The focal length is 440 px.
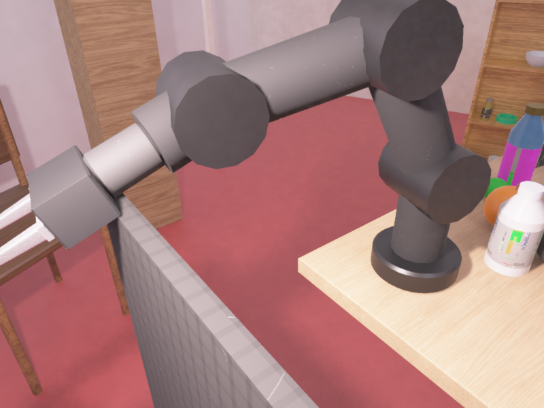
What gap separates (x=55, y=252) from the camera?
1972 mm

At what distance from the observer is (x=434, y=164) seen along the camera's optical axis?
51.1 cm

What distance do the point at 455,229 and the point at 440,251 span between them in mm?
147

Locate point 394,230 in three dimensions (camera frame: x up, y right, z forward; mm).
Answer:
(-37, 172, 616)

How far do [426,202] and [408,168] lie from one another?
47mm

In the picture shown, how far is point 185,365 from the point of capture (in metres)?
0.379

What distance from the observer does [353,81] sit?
0.430 m

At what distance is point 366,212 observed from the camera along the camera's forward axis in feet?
7.276

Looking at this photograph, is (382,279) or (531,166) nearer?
(382,279)

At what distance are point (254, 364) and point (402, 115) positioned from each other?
0.319 meters

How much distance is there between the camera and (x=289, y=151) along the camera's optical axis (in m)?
2.849

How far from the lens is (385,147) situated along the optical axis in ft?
1.902

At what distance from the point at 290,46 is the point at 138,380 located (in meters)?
1.292

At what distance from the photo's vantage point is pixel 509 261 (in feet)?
2.019

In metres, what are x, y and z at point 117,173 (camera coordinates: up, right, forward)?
(0.028, -0.145, 0.411)

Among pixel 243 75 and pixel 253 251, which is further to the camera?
pixel 253 251

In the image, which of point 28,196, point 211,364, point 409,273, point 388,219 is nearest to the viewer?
point 211,364
